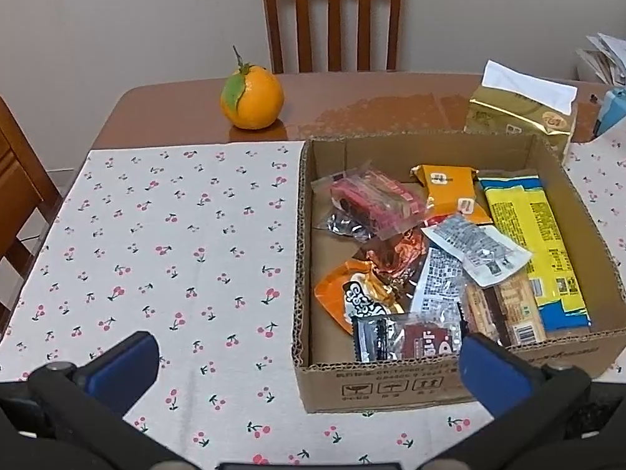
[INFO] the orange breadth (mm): 76
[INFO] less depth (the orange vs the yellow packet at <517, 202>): yellow packet
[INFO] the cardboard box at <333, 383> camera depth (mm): 288
